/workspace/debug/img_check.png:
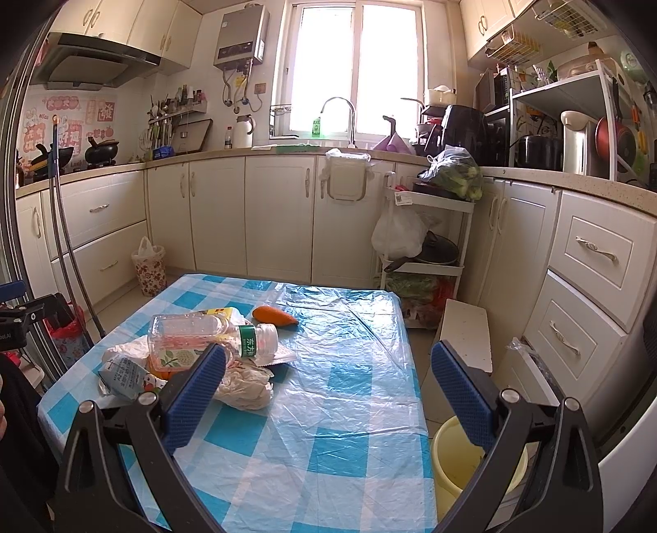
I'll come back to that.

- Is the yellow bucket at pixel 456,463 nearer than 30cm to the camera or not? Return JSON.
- {"estimate": false}
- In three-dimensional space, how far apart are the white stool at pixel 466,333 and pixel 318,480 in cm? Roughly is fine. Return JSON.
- {"estimate_cm": 67}
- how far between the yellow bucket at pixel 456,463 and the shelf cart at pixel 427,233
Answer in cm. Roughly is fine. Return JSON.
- {"estimate_cm": 89}
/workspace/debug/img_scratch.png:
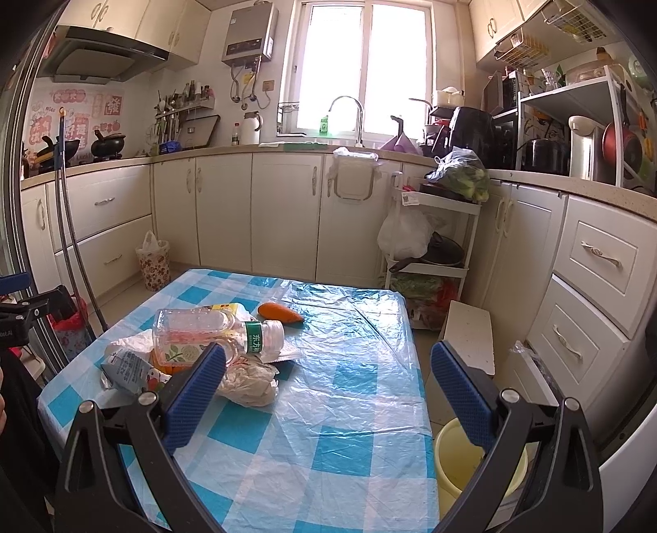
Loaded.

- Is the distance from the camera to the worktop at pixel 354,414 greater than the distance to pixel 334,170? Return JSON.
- {"estimate": false}
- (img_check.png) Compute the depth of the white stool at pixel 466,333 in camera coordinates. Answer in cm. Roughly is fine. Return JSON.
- {"estimate_cm": 68}
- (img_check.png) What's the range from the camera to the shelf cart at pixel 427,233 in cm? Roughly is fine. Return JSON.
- {"estimate_cm": 103}
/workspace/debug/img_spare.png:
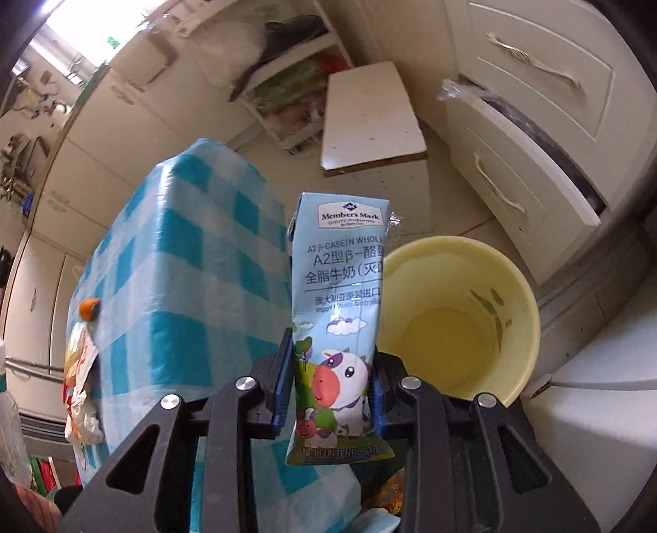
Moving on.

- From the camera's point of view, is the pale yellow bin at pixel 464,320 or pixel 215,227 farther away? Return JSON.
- {"estimate": "pale yellow bin at pixel 464,320"}
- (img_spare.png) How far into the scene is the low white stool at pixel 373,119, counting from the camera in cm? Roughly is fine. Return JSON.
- {"estimate_cm": 38}
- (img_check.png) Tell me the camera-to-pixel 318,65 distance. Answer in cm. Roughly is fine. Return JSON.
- {"estimate_cm": 140}
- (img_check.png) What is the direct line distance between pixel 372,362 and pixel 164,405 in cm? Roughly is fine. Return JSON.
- {"estimate_cm": 31}
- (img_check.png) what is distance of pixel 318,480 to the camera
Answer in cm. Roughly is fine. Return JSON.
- {"estimate_cm": 18}
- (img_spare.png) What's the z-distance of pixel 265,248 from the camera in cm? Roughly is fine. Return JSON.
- {"estimate_cm": 38}
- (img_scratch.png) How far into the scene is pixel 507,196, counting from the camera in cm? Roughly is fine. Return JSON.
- {"estimate_cm": 74}
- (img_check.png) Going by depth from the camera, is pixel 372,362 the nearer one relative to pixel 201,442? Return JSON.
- {"estimate": false}
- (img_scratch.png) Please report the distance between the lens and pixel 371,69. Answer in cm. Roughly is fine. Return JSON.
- {"estimate_cm": 136}
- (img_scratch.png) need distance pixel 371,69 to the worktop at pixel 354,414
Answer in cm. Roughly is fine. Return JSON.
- {"estimate_cm": 200}
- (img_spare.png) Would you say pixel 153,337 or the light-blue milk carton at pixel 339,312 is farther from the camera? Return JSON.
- {"estimate": "pixel 153,337"}
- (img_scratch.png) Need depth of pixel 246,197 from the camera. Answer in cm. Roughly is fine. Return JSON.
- {"estimate_cm": 123}
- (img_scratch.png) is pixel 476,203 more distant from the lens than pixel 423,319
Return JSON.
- {"estimate": false}
